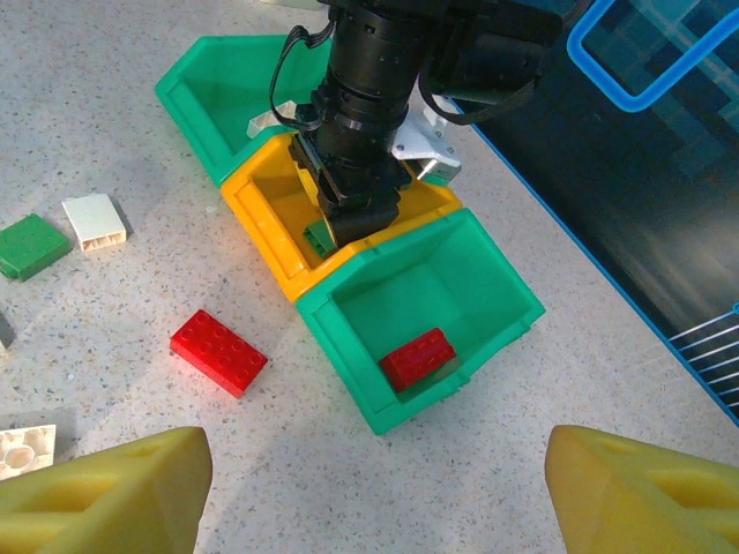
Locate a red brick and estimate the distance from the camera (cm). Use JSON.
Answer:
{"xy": [416, 356], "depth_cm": 38.9}

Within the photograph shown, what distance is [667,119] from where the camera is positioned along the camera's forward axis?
20.64 inches

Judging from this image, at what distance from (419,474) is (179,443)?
1.035ft

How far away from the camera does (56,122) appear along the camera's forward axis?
1.248 feet

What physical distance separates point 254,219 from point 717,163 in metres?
0.515

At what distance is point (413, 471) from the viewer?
1.182 ft

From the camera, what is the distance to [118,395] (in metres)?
0.300

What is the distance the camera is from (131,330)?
1.063ft

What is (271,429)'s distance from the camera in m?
0.330

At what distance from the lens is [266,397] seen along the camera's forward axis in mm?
341

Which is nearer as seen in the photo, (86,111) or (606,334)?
(86,111)

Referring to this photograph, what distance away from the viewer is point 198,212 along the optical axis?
395 mm

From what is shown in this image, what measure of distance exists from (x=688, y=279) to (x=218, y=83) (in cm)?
60.2

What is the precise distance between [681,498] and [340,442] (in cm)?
29.9

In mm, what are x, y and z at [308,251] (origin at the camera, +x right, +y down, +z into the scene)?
(-57, -28, 417)

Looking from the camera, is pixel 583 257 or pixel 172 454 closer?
pixel 172 454

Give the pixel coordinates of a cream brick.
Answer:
(268,119)

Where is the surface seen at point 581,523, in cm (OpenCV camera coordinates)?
(3.7, 4.3, 8.0)

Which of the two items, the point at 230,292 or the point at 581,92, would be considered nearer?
the point at 230,292
